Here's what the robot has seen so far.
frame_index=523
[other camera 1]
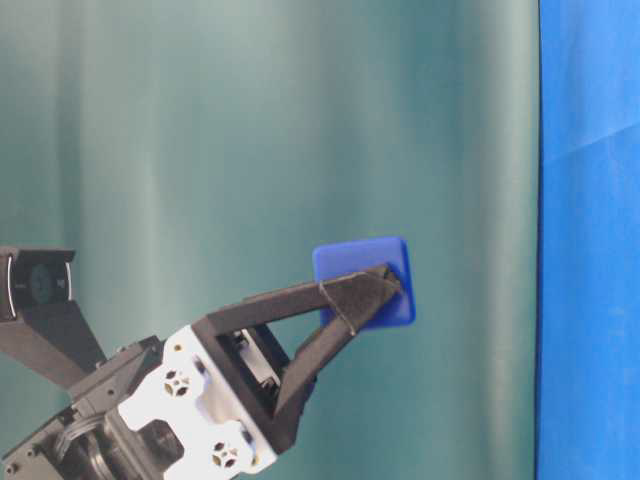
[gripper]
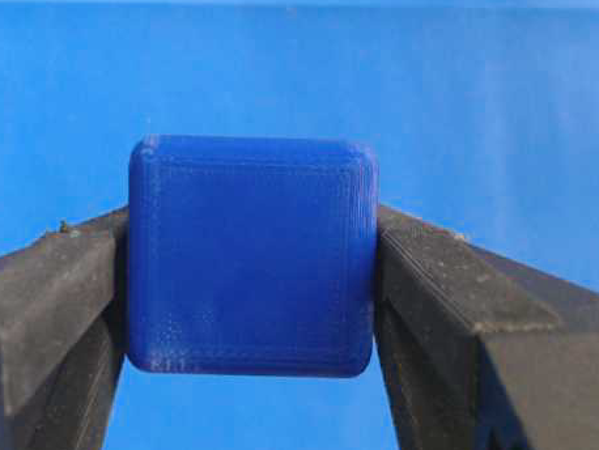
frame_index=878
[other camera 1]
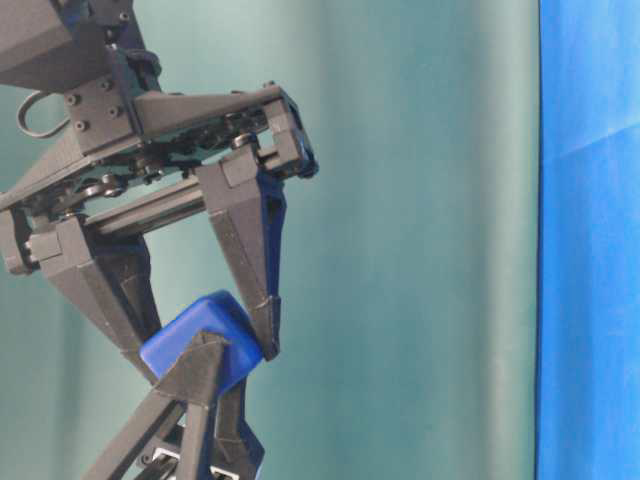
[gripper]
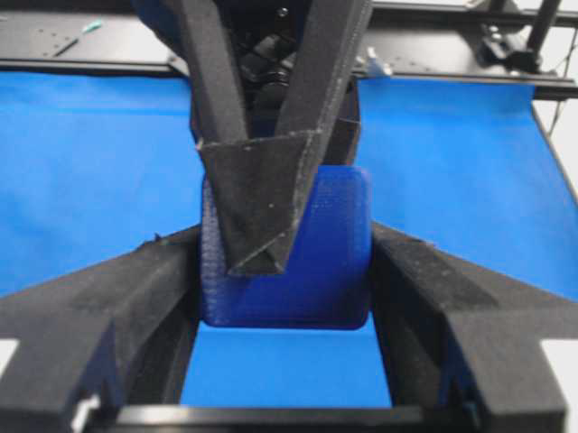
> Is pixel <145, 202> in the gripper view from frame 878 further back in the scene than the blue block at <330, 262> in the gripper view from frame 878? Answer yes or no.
Yes
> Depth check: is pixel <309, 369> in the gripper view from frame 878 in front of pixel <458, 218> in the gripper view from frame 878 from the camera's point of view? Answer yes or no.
Yes
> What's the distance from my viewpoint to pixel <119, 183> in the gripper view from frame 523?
33.5 cm
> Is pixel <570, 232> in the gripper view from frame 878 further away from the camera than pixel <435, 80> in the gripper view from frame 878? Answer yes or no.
No
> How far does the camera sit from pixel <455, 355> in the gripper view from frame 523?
10.5 cm
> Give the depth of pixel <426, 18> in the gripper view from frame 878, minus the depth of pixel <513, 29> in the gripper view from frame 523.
39.9 cm
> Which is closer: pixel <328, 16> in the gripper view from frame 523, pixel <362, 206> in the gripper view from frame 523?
Pixel <362, 206> in the gripper view from frame 523
